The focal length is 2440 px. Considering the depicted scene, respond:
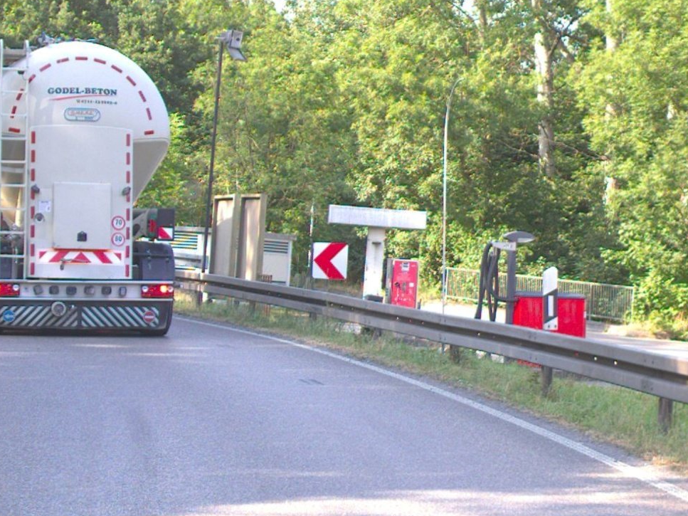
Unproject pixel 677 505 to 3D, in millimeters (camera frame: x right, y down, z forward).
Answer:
(1851, 1365, 13504)

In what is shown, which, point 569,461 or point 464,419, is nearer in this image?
point 569,461

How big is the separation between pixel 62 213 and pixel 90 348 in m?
2.49

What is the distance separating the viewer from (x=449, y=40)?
71147 millimetres

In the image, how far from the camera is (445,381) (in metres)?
23.9

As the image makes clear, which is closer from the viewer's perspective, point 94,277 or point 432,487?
point 432,487

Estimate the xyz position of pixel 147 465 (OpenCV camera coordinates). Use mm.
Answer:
(-1240, 1299, 15429)

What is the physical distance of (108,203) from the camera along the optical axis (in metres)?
30.8

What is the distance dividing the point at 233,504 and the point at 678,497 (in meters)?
2.63

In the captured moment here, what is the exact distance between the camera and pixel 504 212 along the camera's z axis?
73.0 m

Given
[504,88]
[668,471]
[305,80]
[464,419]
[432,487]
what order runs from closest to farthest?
1. [432,487]
2. [668,471]
3. [464,419]
4. [305,80]
5. [504,88]

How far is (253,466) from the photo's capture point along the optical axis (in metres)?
15.4

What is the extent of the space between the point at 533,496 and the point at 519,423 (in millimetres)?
5024

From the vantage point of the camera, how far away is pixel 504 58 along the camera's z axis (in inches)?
2782

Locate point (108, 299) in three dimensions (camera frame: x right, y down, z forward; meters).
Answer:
(-2.97, 0.53, 30.79)

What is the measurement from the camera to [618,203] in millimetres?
71522

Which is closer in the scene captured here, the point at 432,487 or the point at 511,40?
the point at 432,487

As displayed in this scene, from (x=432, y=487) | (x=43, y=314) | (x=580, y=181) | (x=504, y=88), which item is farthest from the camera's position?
(x=580, y=181)

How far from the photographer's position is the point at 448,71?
229 feet

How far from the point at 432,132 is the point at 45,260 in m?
38.7

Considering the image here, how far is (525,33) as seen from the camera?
235 feet

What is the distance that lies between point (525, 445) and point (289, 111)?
43.7 meters

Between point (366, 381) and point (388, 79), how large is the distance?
45.7 m
